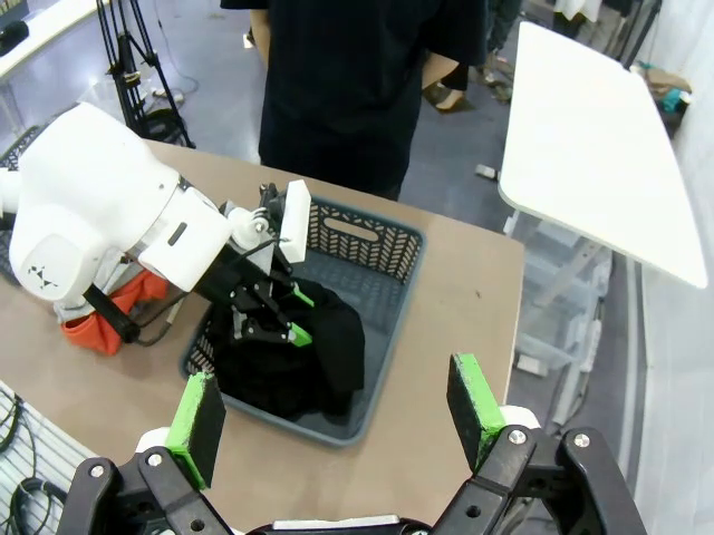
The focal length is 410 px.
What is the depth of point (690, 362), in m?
1.15
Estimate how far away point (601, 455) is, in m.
0.08
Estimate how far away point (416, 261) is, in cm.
52.3
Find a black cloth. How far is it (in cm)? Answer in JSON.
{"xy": [286, 379], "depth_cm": 46.5}
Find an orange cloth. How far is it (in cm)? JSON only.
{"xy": [90, 331], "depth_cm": 49.2}
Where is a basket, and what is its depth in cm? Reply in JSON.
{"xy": [363, 255], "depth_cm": 62.6}
